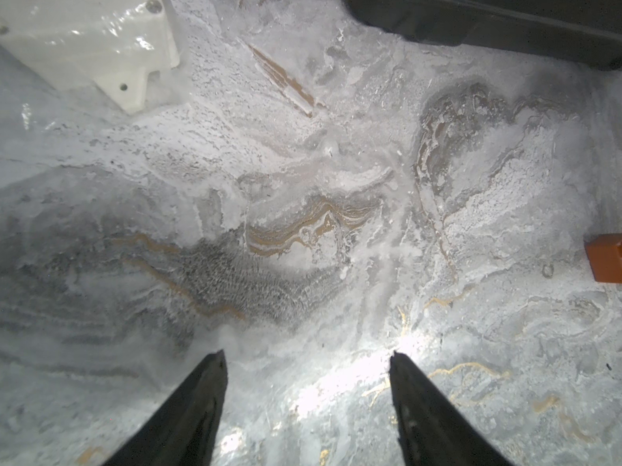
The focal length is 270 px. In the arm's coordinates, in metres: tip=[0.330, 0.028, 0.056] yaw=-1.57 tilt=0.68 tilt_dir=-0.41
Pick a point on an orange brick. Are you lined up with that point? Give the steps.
Orange brick: at (610, 258)
Where the gripper would land, going straight down: (280, 335)
Error right in the image ≈ 0.269 m
Error up in the image ≈ 0.038 m
Image right, in the arm's axes = (cos(yaw), sin(yaw)) = (cos(-1.57), sin(-1.57)) = (0.001, -1.000)
Image up, in the arm's axes = (-sin(yaw), cos(yaw)) = (1.000, 0.001)
Move = error right × image right + error up × image up = 0.269 × (0.001, -1.000) + 0.038 × (1.000, 0.001) = (0.038, -0.269) m
Goal = tip + move = (0.330, 0.028) + (0.038, -0.269) = (0.368, -0.241) m
Length of the move = √(0.038² + (-0.269)²) = 0.272 m
Lined up (within 0.02 m)? 0.272 ≥ 0.02, so no
